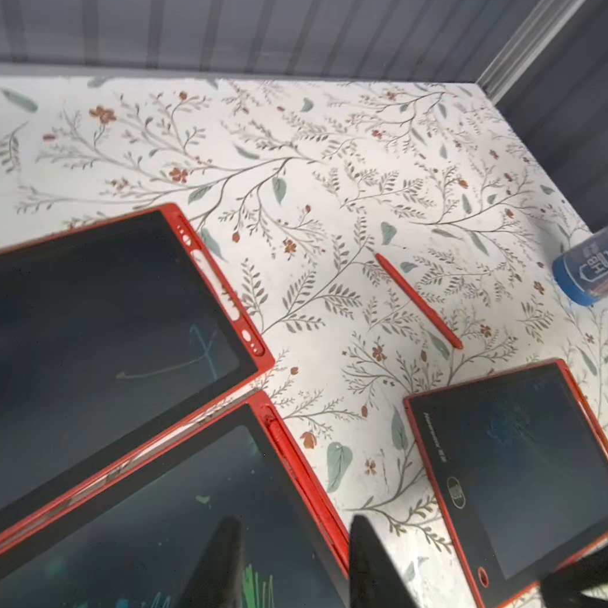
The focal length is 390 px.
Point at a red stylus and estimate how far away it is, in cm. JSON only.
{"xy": [391, 271], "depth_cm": 36.9}
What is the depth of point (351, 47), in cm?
49.7
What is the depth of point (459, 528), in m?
0.278
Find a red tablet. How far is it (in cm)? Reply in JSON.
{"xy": [531, 486], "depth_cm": 32.1}
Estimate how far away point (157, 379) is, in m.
0.243
